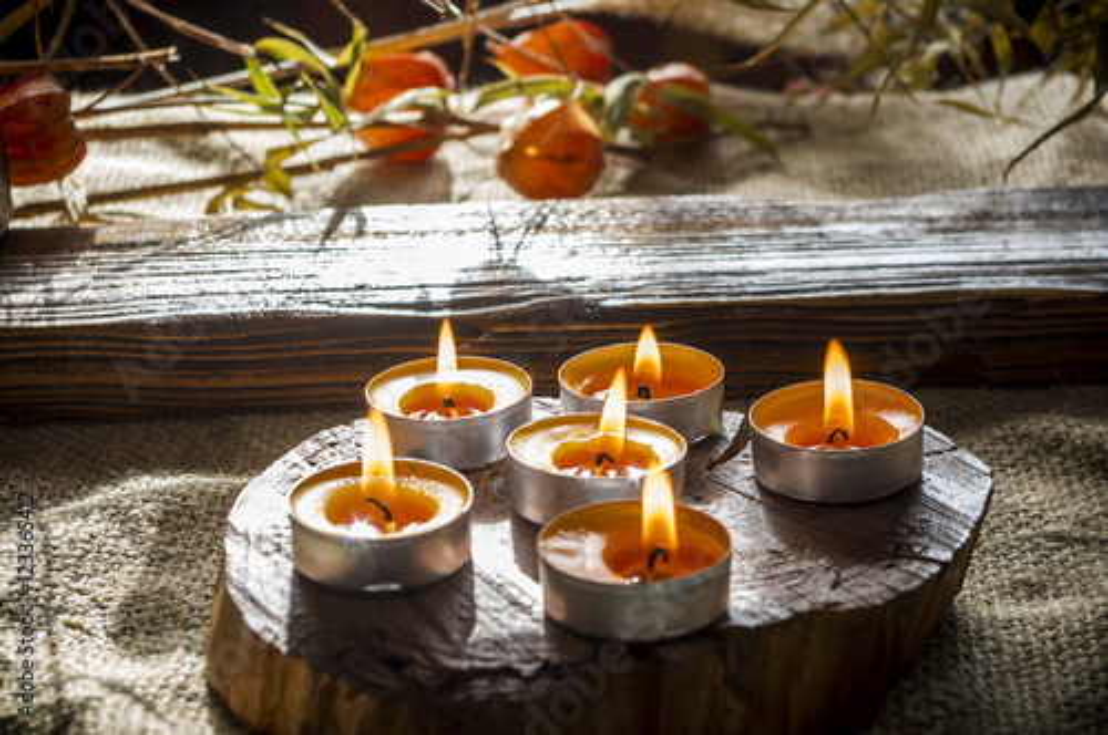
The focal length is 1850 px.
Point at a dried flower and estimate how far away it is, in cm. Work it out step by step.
Position in the image: (568, 54)
Edges: (490, 49), (610, 52)
Span in pixels = √((610 - 490)² + (52 - 49)²) = 120 px
Physical span ≈ 4.2 cm
Distance from the camera = focal length · physical span / span in pixels = 1850 · 4.2 / 120 = 64.8 cm
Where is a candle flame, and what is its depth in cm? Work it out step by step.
Position in the image: (838, 390)
Edges: (834, 339), (847, 435)
Span in pixels = √((847 - 834)² + (435 - 339)²) = 97 px
Physical span ≈ 2.0 cm
Distance from the camera = focal length · physical span / span in pixels = 1850 · 2.0 / 97 = 38.1 cm
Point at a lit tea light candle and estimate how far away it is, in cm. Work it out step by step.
Position in the image: (634, 567)
Edges: (539, 570), (730, 563)
Span in pixels = √((730 - 539)² + (570 - 563)²) = 191 px
Physical span ≈ 3.6 cm
Distance from the camera = focal length · physical span / span in pixels = 1850 · 3.6 / 191 = 34.9 cm
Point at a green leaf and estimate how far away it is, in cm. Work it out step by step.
Position in the image: (716, 116)
Edges: (659, 89), (776, 149)
Span in pixels = √((776 - 659)² + (149 - 89)²) = 131 px
Physical span ≈ 4.4 cm
Distance from the camera = focal length · physical span / span in pixels = 1850 · 4.4 / 131 = 62.1 cm
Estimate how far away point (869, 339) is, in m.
0.474
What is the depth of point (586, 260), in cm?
48.7
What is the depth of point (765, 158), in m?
0.645
